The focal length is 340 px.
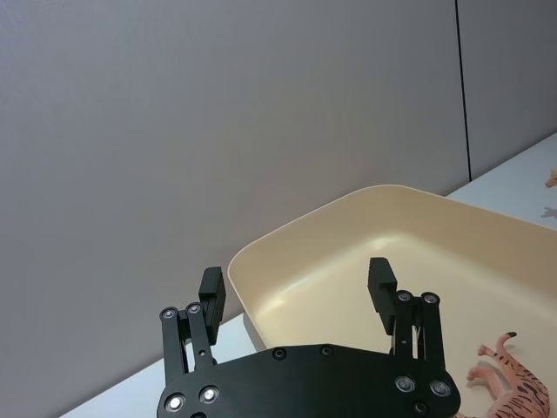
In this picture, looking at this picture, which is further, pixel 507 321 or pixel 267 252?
pixel 267 252

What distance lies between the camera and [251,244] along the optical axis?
371 mm

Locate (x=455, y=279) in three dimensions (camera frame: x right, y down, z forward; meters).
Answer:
(0.191, 0.074, 0.366)

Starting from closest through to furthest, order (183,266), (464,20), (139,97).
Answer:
(139,97) < (183,266) < (464,20)

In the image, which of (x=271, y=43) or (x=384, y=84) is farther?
(x=384, y=84)

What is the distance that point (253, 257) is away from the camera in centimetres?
37.6

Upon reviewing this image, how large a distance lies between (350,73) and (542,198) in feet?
1.061

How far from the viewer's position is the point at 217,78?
0.314 m

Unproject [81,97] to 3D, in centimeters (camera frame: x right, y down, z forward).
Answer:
(-15.4, -8.8, 26.6)

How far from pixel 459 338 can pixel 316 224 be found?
0.187 meters

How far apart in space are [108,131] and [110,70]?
47mm

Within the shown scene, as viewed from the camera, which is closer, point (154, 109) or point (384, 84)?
point (154, 109)

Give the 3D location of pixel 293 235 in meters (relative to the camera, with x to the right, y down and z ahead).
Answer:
(0.019, 0.029, 0.401)

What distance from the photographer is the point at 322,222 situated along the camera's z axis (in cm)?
41.7

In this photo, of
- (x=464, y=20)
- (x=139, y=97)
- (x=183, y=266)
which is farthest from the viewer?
(x=464, y=20)

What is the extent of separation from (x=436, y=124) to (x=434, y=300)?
0.405m

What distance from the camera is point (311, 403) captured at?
0.344ft

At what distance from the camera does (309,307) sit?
36.8cm

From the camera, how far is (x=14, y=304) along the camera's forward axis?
0.286m

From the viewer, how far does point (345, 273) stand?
40.6 cm

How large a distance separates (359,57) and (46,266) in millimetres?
378

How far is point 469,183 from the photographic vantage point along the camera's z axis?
20.91 inches

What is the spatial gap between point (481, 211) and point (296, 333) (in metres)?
0.219
